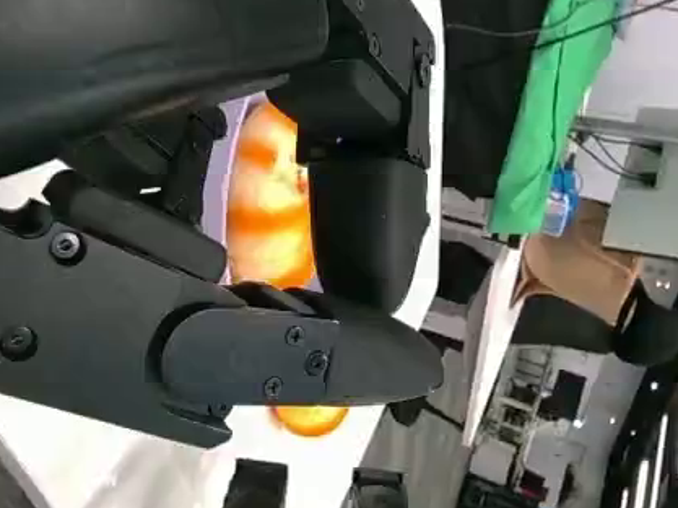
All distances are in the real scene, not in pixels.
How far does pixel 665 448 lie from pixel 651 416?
0.941 ft

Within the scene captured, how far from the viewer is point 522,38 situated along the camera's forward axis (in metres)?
0.814

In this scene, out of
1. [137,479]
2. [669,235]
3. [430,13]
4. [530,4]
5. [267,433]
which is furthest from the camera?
[669,235]

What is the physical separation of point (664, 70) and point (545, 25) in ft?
5.330

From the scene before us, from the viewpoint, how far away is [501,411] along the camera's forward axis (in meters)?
6.014

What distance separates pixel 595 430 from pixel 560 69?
221.61 inches

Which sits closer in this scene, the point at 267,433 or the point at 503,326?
the point at 267,433

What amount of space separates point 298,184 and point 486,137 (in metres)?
0.666

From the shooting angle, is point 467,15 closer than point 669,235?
Yes

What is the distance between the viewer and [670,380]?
5616mm

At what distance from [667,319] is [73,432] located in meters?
1.949

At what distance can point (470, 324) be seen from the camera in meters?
1.309

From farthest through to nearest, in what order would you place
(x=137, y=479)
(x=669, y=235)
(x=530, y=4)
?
(x=669, y=235)
(x=530, y=4)
(x=137, y=479)

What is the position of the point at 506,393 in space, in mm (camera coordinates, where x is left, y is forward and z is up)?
(-1551, 5991, -1291)

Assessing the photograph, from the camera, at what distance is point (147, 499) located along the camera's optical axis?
0.350 metres

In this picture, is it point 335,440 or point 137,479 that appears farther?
point 335,440

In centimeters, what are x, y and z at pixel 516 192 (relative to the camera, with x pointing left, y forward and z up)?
(-26.6, 96.0, 9.2)

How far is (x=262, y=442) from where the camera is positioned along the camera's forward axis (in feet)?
1.580

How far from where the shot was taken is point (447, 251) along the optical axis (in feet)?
6.865

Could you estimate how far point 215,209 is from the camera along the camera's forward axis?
0.972 feet

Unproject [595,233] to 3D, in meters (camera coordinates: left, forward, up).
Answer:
(-0.568, 1.414, 0.046)

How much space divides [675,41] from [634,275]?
115.2 cm

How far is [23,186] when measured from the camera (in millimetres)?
215
